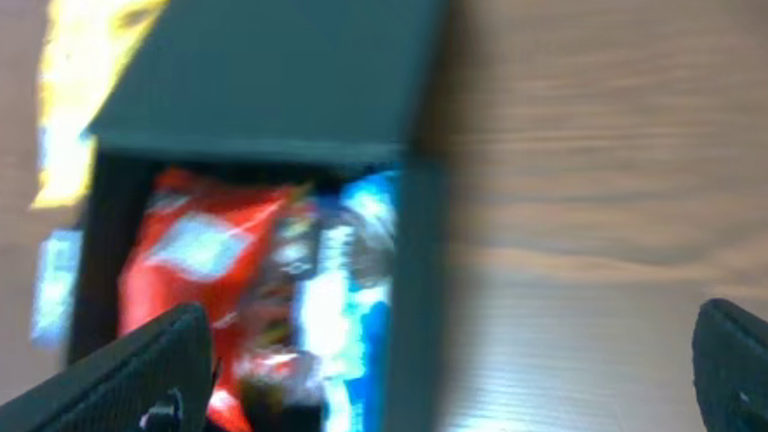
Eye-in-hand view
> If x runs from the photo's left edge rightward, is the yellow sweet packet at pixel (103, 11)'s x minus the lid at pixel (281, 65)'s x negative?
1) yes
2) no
1
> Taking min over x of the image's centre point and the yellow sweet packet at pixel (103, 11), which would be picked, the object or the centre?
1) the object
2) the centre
1
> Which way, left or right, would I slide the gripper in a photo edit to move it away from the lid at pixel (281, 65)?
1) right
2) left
1
